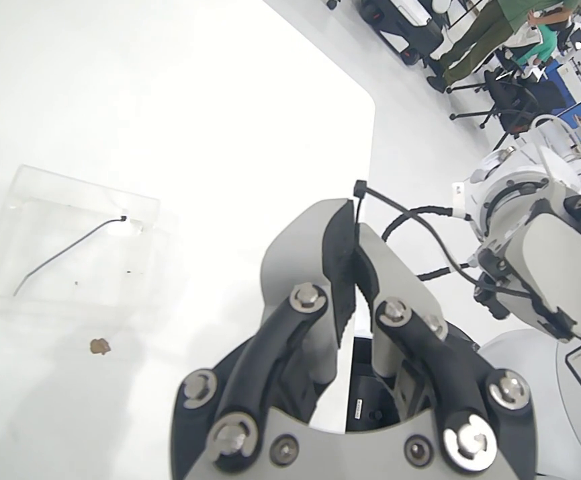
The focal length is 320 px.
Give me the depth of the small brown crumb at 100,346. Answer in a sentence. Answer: From the look of it, the small brown crumb at 100,346 is 10.6 in from the camera.
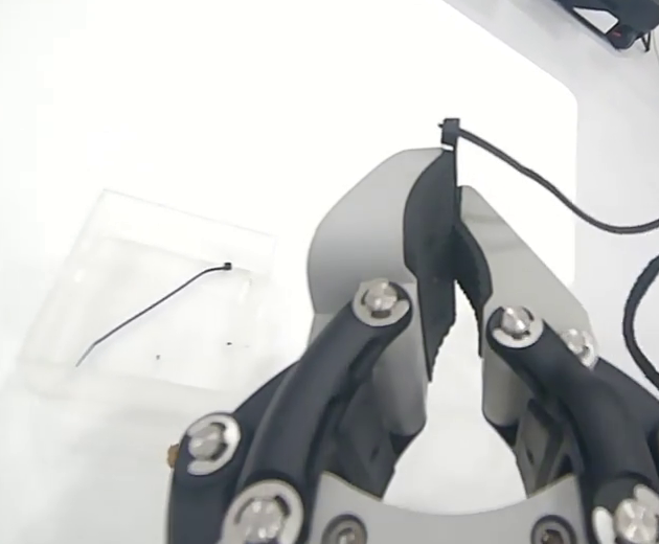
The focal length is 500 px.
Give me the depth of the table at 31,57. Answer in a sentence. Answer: From the look of it, the table at 31,57 is 14.0 in from the camera.
